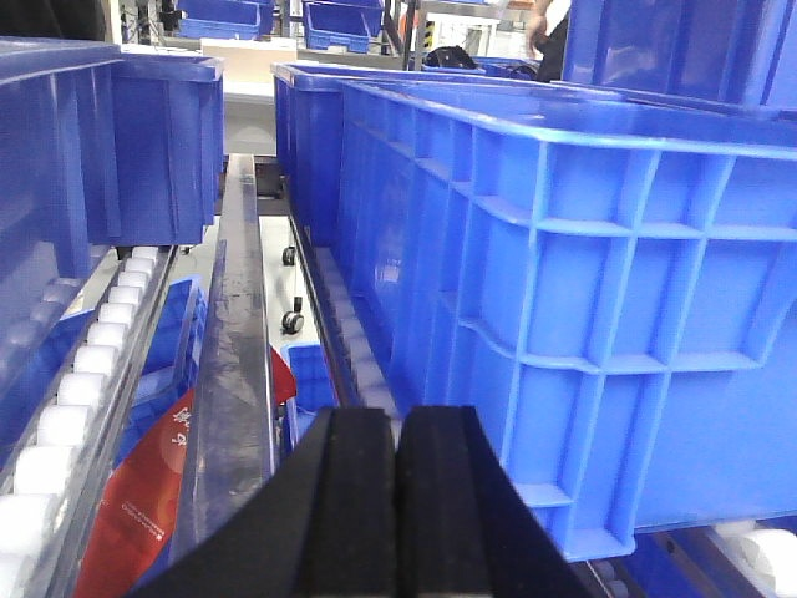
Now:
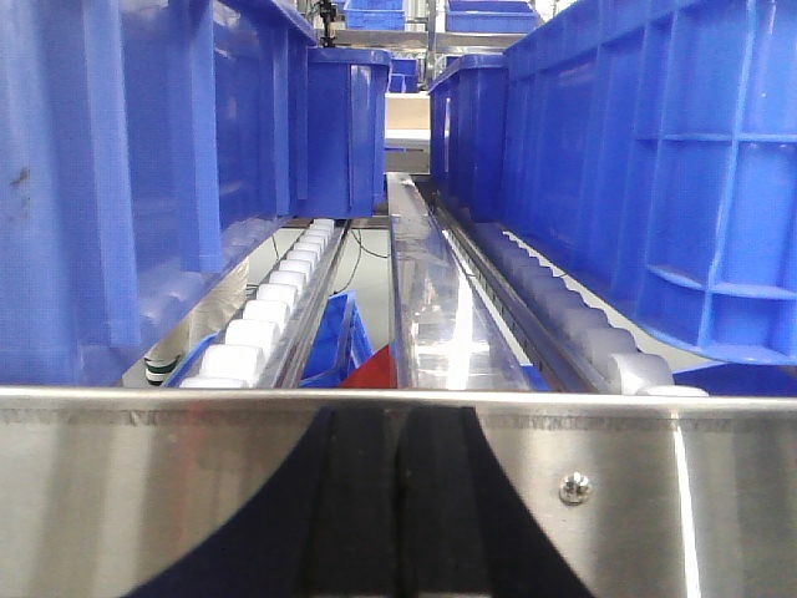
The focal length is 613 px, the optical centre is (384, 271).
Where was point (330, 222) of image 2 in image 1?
[153, 249]
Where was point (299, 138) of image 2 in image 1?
[108, 172]
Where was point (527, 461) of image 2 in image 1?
out of view
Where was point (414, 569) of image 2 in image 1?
on the gripper
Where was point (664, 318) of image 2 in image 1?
hidden
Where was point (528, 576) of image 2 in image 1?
on the gripper
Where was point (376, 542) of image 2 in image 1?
on the gripper
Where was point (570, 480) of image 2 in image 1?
out of view
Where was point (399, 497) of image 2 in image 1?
on the gripper
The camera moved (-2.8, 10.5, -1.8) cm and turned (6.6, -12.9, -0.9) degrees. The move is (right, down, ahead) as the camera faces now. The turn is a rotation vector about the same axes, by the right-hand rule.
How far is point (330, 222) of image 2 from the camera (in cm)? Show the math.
In image 1: (153, 249)
Lens distortion: small
Without the rotation = (153, 249) rotated by (-6.6, 12.9, 0.9) degrees = (300, 317)
Parallax in y = 317 - 222 = 95 px
Pixels from centre = 317 - 271 = 46 px
Depth = (focal length × move down - pixels from centre × move ahead) / parallax = (613 × 10.5 - 46 × (-1.8)) / 95 = (6436.5 - (-82.8)) / 95 = 6519.3 / 95 = 68.6 cm
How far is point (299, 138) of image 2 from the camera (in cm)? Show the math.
In image 1: (108, 172)
Lens distortion: small
Without the rotation = (108, 172) rotated by (-6.6, 12.9, 0.9) degrees = (264, 245)
Parallax in y = 245 - 138 = 107 px
Pixels from centre = 245 - 271 = -26 px
Depth = (focal length × move down - pixels from centre × move ahead) / parallax = (613 × 10.5 - (-26) × (-1.8)) / 107 = (6436.5 - 46.8) / 107 = 6389.7 / 107 = 59.7 cm
